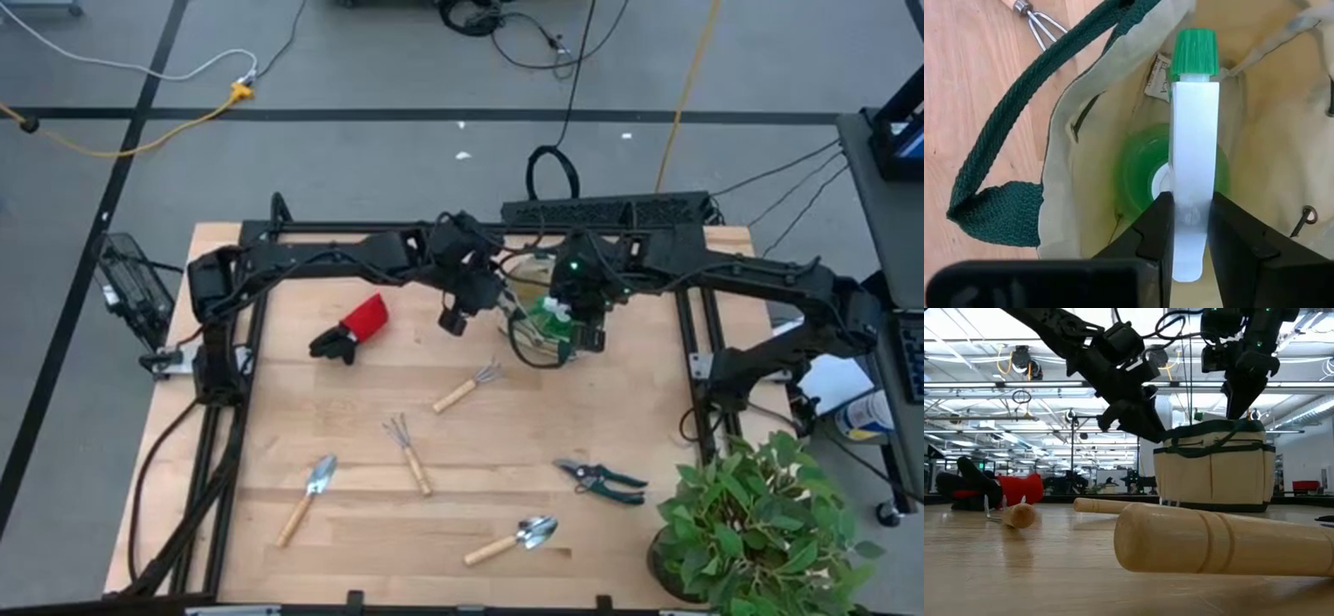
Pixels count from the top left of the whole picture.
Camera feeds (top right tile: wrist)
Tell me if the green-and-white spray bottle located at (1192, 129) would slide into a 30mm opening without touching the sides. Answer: Yes.
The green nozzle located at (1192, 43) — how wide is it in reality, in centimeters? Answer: For the green nozzle located at (1192, 43), the width is 1.4cm.
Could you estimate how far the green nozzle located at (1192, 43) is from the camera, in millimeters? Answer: The depth of the green nozzle located at (1192, 43) is 85mm.
